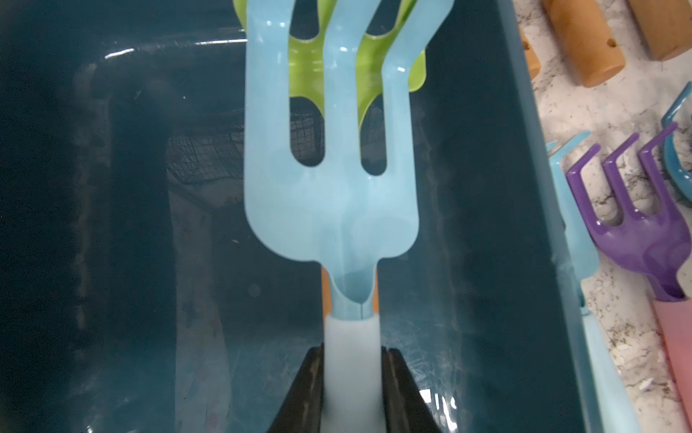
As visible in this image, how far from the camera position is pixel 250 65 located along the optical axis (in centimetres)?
8.1

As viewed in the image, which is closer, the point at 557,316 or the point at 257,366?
the point at 557,316

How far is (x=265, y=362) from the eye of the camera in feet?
0.475

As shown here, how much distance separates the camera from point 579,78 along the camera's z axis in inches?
7.12

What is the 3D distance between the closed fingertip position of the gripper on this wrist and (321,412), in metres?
0.023

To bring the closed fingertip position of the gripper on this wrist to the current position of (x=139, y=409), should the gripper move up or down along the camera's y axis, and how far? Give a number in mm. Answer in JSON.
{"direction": "down", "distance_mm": 48}

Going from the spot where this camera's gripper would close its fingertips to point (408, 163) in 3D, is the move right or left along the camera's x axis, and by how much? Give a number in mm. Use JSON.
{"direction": "right", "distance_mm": 22}

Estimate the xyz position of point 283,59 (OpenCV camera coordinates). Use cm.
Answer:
(-2.2, -5.1, 8.2)

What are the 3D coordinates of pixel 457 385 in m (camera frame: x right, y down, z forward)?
(0.068, 0.097, 0.153)

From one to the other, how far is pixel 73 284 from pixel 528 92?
240 millimetres

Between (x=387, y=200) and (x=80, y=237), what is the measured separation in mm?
172

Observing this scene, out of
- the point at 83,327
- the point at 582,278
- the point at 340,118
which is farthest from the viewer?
the point at 582,278

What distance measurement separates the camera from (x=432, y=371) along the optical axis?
153mm

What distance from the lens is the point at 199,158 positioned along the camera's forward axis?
0.153 meters

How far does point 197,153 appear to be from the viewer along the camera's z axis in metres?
0.153

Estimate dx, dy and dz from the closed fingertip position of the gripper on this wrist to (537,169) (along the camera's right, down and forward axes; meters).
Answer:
(0.074, -0.070, 0.001)

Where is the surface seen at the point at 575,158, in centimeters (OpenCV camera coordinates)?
(16.9, -4.4, 18.1)

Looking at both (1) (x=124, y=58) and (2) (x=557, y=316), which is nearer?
(2) (x=557, y=316)

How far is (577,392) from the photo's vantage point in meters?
0.088

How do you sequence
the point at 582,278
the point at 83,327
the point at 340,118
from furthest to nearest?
the point at 582,278 → the point at 83,327 → the point at 340,118

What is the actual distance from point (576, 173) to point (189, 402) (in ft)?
0.947

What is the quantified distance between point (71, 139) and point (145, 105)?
0.041 meters

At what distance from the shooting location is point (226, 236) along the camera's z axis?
0.150 m

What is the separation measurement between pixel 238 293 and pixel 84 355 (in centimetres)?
8.3

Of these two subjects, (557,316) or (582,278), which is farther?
(582,278)

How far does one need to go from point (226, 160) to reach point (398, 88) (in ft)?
0.378

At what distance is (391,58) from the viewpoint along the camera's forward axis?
0.094m
